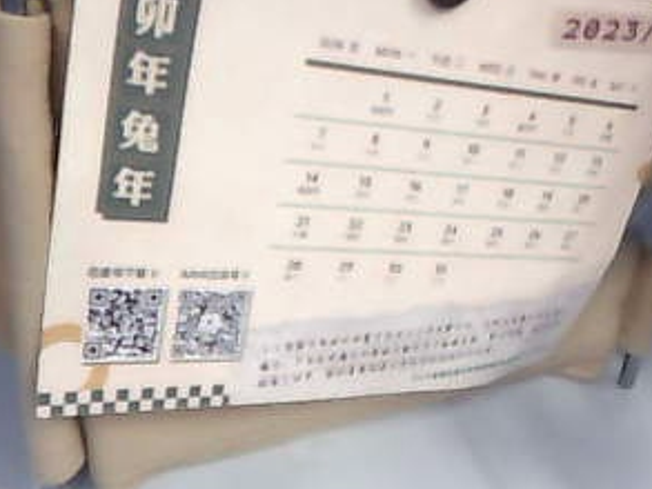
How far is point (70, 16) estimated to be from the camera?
0.611ft

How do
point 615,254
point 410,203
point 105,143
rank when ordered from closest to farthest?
point 105,143 < point 410,203 < point 615,254

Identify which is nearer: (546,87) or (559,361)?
(546,87)

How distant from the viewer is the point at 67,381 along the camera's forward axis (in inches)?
8.61

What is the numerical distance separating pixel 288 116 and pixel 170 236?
35 millimetres

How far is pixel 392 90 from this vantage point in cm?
22.0

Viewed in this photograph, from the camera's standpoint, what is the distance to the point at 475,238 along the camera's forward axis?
0.834 ft

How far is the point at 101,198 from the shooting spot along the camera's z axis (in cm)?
20.2

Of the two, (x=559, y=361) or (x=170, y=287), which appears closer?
(x=170, y=287)

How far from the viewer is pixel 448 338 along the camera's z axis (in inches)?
10.57

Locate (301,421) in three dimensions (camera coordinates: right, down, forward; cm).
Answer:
(-0.7, 4.9, 27.6)

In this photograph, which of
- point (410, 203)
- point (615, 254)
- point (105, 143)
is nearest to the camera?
point (105, 143)

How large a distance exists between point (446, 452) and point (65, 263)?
0.446ft

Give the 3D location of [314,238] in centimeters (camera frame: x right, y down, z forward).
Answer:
(-0.3, -0.1, 23.1)

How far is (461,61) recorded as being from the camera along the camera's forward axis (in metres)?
0.225

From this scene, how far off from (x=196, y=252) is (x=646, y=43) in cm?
11.8

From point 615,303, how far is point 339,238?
10.6 cm

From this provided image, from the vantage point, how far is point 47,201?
0.657ft

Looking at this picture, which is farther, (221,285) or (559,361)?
(559,361)

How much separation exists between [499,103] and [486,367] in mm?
81

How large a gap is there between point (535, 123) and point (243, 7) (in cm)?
8.2

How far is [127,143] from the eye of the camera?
19.9cm

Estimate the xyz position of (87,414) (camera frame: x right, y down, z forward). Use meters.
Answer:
(-0.055, 0.039, 0.231)
